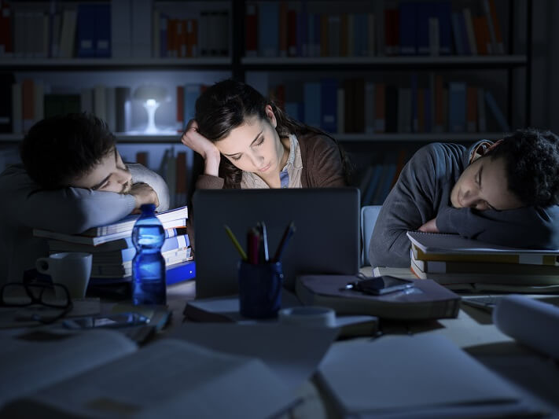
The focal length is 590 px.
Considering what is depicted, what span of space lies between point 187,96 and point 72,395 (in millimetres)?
2788

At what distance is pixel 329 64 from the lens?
3141 millimetres

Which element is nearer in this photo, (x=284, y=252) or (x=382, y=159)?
(x=284, y=252)

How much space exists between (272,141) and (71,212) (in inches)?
39.0

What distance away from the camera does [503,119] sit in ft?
10.4

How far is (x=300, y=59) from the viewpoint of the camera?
3067 mm

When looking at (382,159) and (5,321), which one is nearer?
(5,321)

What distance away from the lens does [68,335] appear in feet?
2.55

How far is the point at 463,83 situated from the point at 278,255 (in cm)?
256

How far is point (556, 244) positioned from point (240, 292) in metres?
0.74

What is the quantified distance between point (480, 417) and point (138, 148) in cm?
317

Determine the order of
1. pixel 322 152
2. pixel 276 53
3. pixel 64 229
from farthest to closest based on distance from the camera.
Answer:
pixel 276 53 → pixel 322 152 → pixel 64 229

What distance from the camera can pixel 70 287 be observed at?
1006 mm

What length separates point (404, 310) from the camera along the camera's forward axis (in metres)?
0.86

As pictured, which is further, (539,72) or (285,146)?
(539,72)

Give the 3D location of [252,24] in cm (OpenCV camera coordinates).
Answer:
(-14, -96, 309)

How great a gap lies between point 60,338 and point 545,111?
10.6ft

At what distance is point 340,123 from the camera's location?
313 cm

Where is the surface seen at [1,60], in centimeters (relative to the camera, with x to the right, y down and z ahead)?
(-147, -79, 312)

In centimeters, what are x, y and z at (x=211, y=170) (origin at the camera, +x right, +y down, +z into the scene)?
(-22, -13, 194)

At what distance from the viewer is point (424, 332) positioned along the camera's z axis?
84cm

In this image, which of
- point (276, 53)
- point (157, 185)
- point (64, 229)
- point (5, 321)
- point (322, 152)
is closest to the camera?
point (5, 321)

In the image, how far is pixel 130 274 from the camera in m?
1.10
